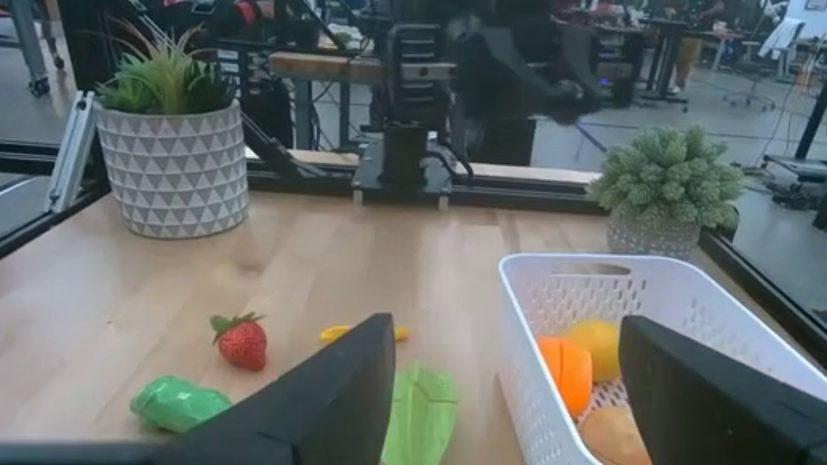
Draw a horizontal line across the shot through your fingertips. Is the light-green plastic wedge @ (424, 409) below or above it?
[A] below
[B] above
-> A
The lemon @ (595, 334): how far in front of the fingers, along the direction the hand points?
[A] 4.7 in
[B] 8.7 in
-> B
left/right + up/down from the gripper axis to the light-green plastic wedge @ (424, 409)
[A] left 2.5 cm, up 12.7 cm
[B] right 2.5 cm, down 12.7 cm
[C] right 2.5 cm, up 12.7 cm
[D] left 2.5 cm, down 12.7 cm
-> D
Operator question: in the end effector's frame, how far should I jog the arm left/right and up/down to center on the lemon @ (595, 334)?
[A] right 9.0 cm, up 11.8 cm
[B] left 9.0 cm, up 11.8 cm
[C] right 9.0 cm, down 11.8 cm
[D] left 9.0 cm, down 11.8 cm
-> C
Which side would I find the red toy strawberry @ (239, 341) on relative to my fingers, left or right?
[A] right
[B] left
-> B
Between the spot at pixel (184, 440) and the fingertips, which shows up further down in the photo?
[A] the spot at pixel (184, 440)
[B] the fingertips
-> A
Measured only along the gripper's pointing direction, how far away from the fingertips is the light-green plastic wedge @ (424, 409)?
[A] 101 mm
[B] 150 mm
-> B
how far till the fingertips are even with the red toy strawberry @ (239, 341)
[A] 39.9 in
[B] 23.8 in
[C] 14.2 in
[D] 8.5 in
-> D
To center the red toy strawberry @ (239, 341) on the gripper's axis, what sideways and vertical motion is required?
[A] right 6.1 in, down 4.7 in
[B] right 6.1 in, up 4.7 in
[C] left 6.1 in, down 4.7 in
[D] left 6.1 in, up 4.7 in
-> C
